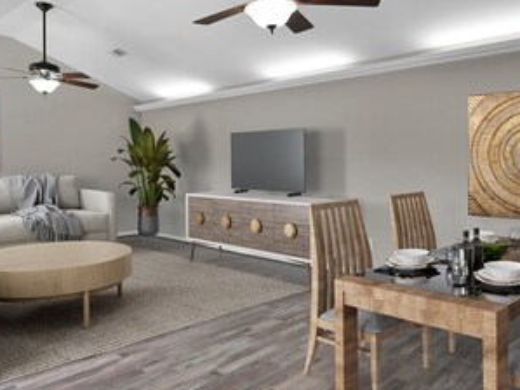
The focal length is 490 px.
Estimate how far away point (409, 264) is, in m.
2.317
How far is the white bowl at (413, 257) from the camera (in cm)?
236.7
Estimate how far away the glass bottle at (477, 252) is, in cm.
226.8
